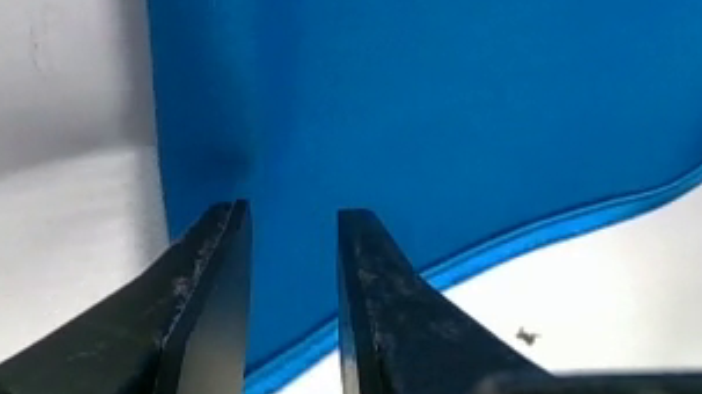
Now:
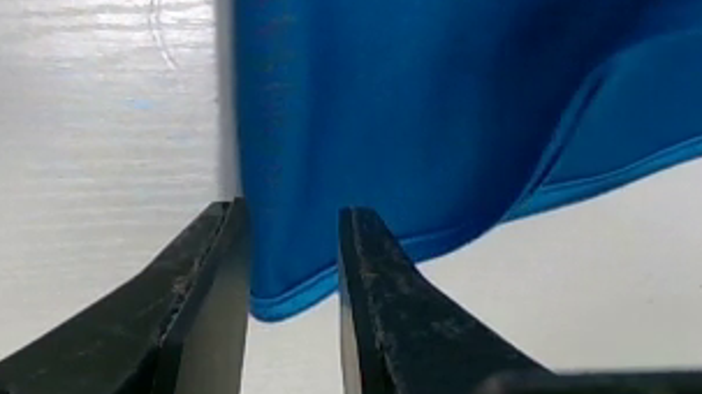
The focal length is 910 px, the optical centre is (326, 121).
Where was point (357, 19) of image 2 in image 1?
[339, 15]
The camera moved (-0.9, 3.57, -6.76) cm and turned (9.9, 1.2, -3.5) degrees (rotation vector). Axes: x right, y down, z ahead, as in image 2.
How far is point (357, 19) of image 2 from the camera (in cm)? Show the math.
In image 1: (339, 15)
Lens distortion: small
Without the rotation = (339, 15) rotated by (-9.9, -1.2, 3.5) degrees = (322, 173)
Shift in y = 173 − 19 = 154 px
Pixels from centre = 173 − 121 = 52 px
Depth = (focal length × move down − pixels from centre × move ahead) ÷ shift = (910 × 3.57 − 52 × (-6.76)) ÷ 154 = (3248.7 − (-351.52)) ÷ 154 = 3600.22 ÷ 154 = 23.4 cm
